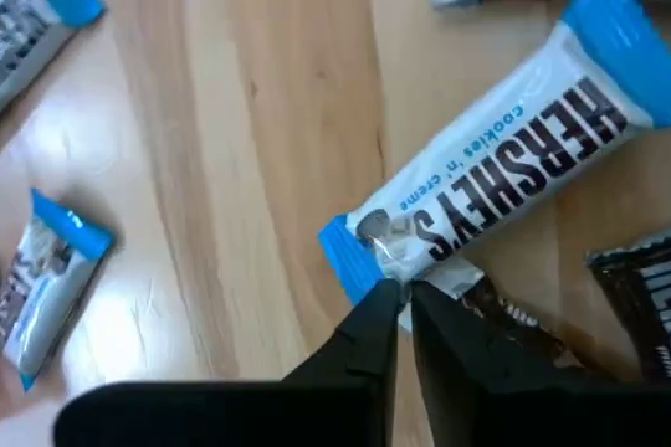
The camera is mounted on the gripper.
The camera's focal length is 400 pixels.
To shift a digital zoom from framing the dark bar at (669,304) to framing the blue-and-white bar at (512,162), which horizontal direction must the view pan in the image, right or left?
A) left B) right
A)

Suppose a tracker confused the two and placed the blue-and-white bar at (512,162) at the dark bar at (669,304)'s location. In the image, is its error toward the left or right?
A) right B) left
A)

